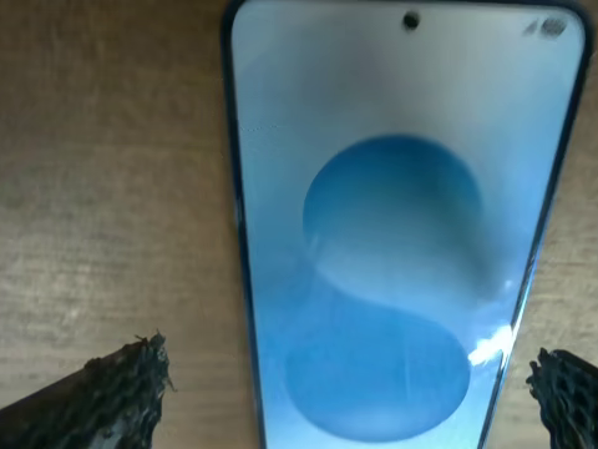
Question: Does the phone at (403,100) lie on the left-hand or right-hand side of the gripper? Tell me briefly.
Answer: It's right for the phone at (403,100).

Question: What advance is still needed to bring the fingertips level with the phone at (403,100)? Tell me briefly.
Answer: The phone at (403,100) is 0.027 metres ahead.

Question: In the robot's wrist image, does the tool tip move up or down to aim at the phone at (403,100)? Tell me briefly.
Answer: It has to go up to point at the phone at (403,100).

